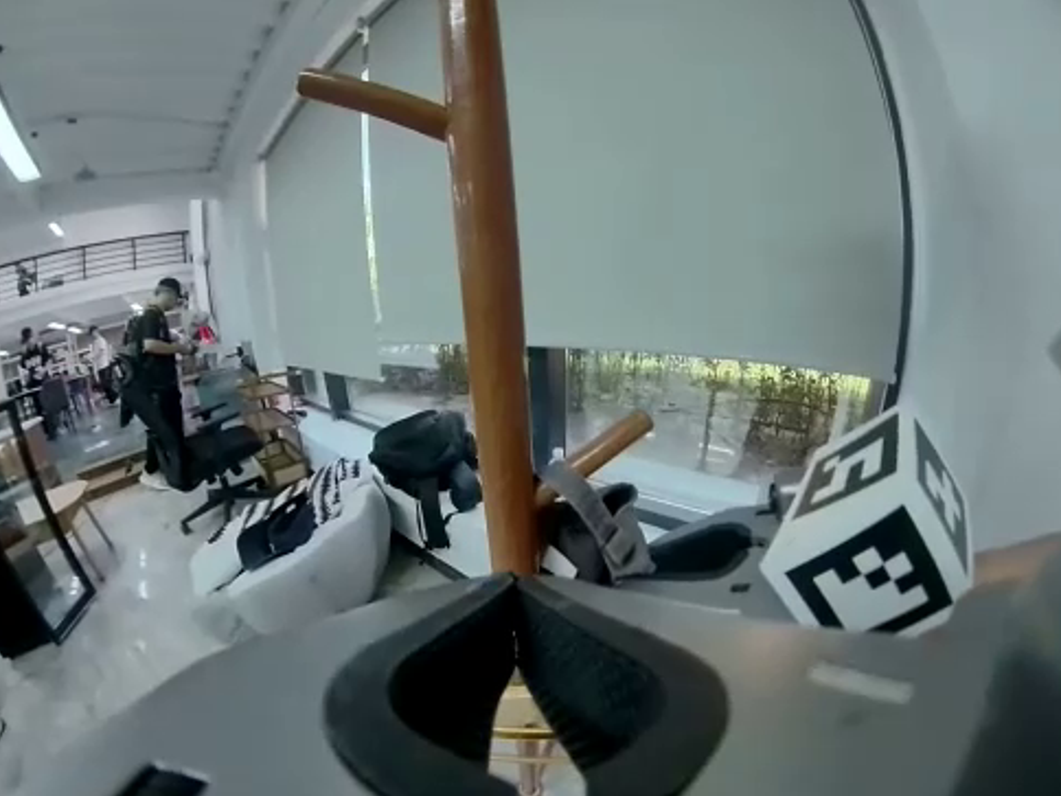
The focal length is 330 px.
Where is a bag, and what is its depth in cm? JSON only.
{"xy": [426, 455], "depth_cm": 112.6}
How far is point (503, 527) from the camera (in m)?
0.189
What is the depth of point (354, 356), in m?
1.664
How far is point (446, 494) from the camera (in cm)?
118.7
